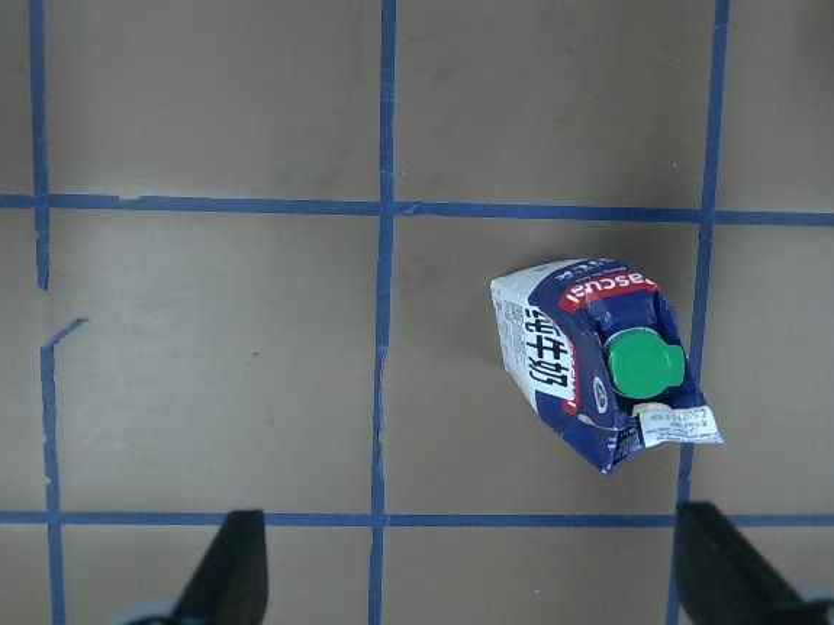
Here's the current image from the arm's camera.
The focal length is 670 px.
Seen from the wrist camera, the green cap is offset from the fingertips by 9.4 centimeters to the right.
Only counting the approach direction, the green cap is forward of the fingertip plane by 15.1 centimeters.
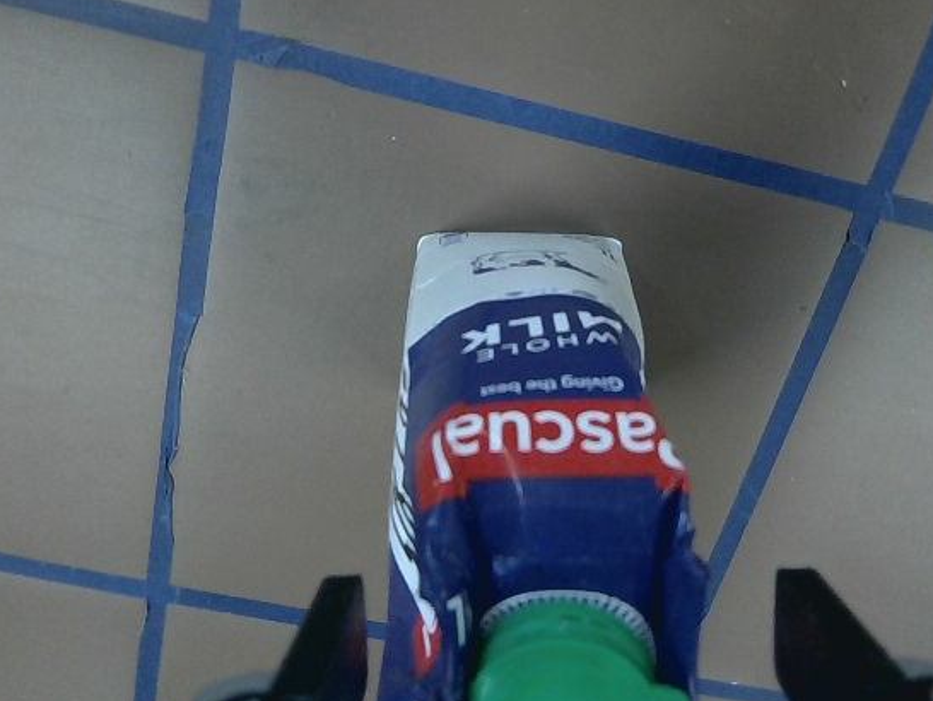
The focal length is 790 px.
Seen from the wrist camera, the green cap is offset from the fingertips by 0.3 centimeters to the left.
